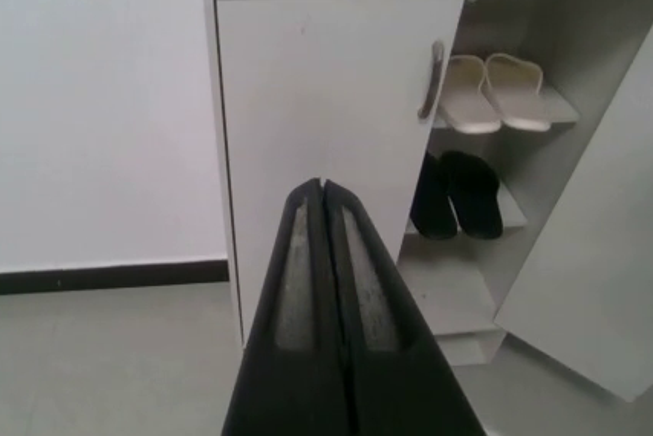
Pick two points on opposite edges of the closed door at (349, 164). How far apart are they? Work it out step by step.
Physical size ≈ 28.1 cm
Edges: (223, 169), (420, 162)
Apparent size = sqrt((420 - 223)^2 + (169 - 162)^2) = 197 px
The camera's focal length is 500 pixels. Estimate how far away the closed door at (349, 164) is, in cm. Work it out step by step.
Distance = focal length * physical size / apparent size = 500 * 28.1 / 197 = 71.3 cm
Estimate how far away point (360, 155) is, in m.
0.698
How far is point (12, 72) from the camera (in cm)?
89.6
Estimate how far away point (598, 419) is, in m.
1.123
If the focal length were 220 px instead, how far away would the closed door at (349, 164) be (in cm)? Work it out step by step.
Distance = focal length * physical size / apparent size = 220 * 28.1 / 197 = 31.4 cm
